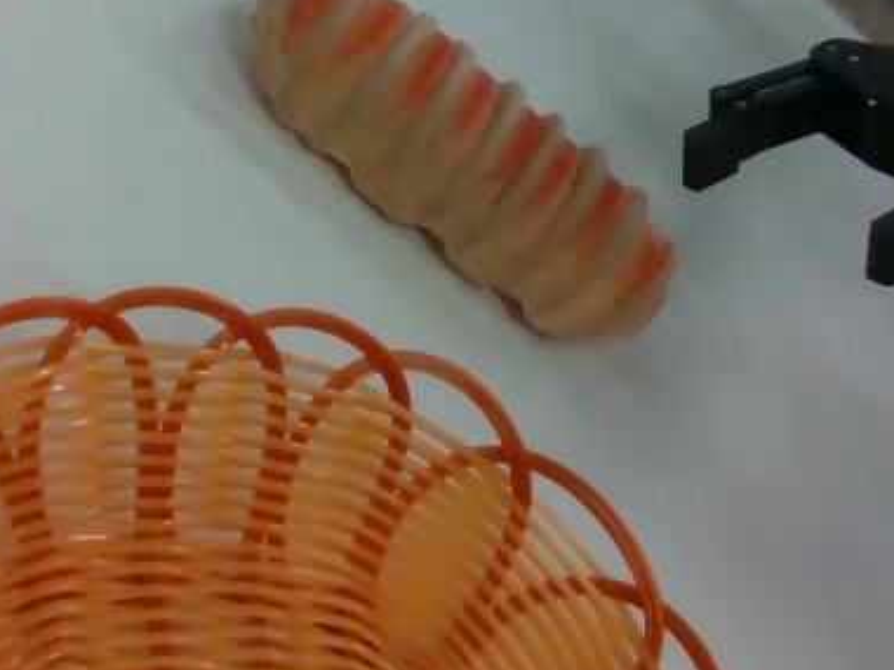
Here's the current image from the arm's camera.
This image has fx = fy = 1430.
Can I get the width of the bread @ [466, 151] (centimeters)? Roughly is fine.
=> Close to 5 cm.
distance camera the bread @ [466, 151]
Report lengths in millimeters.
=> It's about 374 mm away.
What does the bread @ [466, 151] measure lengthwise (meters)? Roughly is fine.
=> I'd put the bread @ [466, 151] at 0.14 m.
